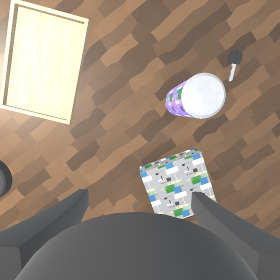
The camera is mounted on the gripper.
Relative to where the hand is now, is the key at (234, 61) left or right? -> Going by the photo, right.
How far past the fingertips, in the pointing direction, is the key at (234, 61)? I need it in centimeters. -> About 21.8 centimeters.
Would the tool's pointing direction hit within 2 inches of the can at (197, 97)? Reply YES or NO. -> NO
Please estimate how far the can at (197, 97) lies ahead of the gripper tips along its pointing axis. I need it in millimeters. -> Roughly 85 millimeters.
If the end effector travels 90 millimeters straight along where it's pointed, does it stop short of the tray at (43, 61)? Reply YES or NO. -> YES
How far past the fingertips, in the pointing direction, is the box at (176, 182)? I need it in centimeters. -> Approximately 18.0 centimeters.
